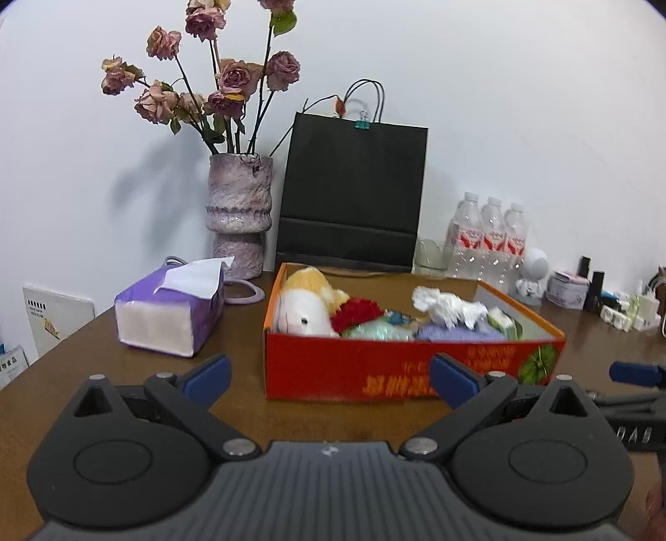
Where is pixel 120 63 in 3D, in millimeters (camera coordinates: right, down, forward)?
(-381, -391, 357)

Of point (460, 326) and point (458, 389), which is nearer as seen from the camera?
point (458, 389)

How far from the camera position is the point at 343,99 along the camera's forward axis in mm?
589

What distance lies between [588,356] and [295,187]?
0.603m

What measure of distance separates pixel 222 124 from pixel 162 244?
0.341 metres

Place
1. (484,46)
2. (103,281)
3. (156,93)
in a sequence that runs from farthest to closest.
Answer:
1. (103,281)
2. (484,46)
3. (156,93)

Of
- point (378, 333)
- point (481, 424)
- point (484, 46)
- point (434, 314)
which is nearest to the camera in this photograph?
point (481, 424)

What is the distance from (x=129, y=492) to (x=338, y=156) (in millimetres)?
561

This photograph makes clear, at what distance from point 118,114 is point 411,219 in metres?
0.776

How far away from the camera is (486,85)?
1.857 ft

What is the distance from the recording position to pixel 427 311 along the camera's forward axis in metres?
0.331

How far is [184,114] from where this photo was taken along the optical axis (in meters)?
0.448

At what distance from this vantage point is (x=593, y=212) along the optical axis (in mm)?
639

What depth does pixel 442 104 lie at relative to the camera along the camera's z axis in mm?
587

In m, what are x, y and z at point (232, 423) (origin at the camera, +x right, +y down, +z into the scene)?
(-0.081, 0.118, 0.228)

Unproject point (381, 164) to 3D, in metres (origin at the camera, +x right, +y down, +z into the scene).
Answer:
(0.090, -0.208, 0.530)

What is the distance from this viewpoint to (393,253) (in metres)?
0.565

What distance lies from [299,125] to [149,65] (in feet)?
1.588

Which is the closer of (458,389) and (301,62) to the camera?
(458,389)

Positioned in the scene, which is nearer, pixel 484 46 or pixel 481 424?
pixel 481 424

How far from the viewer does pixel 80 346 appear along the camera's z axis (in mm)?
277

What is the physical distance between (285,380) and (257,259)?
38.6cm

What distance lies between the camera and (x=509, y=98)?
57.1cm
